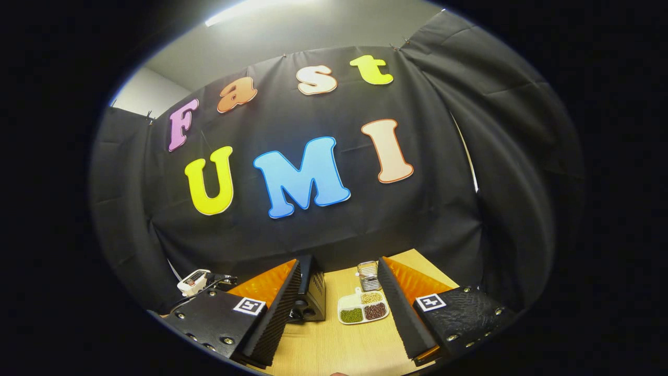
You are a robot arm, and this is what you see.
<question>How far does the camera sit from the small shiny metal container near (368, 276)?</question>
<answer>50.5 cm.</answer>
<question>how about the surface at (449, 203), is it farther than 30 cm from the camera</question>
<answer>Yes.</answer>
<question>How distant is the small shiny metal container near (368, 276) from the divided dish near (363, 308)?</question>
<answer>14.0 cm.</answer>
<question>distance from camera to the divided dish near (363, 308)?</question>
<answer>39.2 cm.</answer>
<question>The surface at (334, 267) is how far from the camera?</question>
<answer>67.3 cm.</answer>
<question>What distance separates the surface at (338, 277) from the camera?</question>
<answer>62.8 cm.</answer>
